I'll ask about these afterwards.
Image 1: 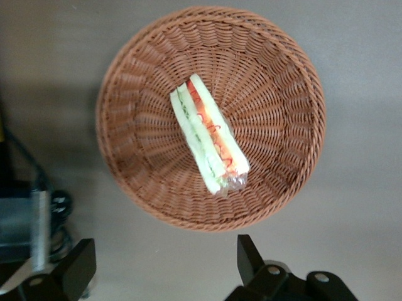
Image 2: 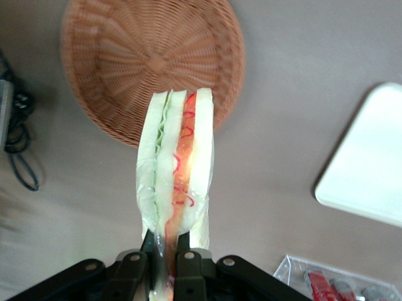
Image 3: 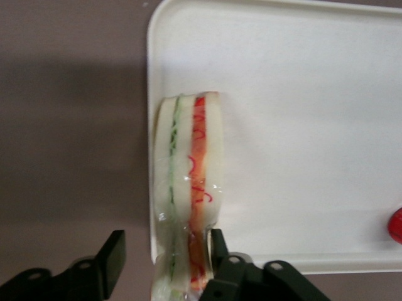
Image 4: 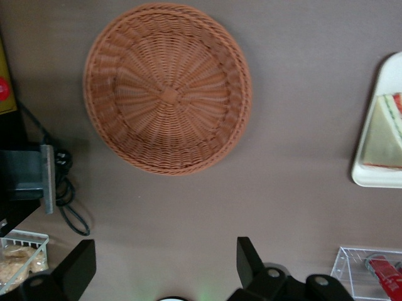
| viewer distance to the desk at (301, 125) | 48.5 cm |
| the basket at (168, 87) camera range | 45.6 cm |
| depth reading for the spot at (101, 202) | 57.8 cm |
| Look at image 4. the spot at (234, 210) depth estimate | 56.9 cm |
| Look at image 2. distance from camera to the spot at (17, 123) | 48.0 cm |
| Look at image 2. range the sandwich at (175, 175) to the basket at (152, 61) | 34.2 cm |
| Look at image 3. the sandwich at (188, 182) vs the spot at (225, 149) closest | the sandwich at (188, 182) |
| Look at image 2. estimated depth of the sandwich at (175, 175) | 13.9 cm |
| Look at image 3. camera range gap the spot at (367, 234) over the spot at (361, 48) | 7.7 cm |
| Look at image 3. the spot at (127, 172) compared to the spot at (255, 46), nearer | the spot at (255, 46) |
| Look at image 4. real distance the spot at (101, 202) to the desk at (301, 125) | 48.1 cm |
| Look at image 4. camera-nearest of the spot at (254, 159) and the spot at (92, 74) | the spot at (92, 74) |
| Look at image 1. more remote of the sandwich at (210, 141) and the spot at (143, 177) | the spot at (143, 177) |
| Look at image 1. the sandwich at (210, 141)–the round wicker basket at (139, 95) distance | 13.9 cm |
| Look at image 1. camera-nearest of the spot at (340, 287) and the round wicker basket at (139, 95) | the spot at (340, 287) |
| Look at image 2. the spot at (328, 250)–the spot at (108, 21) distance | 68.6 cm |
